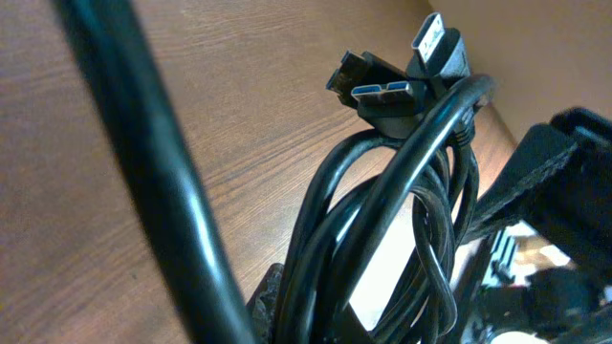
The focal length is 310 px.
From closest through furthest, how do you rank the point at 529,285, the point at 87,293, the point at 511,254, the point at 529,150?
the point at 529,150, the point at 87,293, the point at 529,285, the point at 511,254

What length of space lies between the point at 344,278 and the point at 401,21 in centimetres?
74.0

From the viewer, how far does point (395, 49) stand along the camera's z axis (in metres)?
0.629

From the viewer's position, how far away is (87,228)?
0.812 ft

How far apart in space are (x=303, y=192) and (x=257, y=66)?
0.578 feet

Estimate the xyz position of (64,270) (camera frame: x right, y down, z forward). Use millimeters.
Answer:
(-182, 74, 231)

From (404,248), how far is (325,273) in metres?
0.406

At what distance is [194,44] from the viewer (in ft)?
1.192

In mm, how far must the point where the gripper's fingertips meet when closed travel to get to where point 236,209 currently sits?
240

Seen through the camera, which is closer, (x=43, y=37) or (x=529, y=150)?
(x=529, y=150)

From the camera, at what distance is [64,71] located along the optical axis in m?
0.276

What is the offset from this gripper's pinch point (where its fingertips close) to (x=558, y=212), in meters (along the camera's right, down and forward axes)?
(0.141, -0.011, 0.075)

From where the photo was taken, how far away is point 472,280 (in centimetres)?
49.6

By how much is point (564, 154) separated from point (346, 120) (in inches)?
12.98

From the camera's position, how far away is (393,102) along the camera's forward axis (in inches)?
4.04

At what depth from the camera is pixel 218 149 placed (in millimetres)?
335

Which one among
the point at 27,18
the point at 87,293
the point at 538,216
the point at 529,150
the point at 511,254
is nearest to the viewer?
the point at 529,150

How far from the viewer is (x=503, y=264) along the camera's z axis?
1.771 ft

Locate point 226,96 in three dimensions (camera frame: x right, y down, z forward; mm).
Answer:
(-94, -89, 364)

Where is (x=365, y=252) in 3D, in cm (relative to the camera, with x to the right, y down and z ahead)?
(1.4, 1.9, 7.5)

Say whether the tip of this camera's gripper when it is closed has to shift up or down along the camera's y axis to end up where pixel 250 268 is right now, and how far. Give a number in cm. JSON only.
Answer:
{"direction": "down", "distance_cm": 6.2}

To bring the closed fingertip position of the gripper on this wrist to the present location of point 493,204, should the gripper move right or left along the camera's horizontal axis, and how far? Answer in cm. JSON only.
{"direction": "right", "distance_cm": 9.3}

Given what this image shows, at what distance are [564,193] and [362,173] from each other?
0.292 m

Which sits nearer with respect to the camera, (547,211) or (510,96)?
(547,211)

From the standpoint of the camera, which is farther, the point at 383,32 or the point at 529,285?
the point at 383,32

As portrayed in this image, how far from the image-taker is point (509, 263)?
0.555m

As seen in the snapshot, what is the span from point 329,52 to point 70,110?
0.366 m
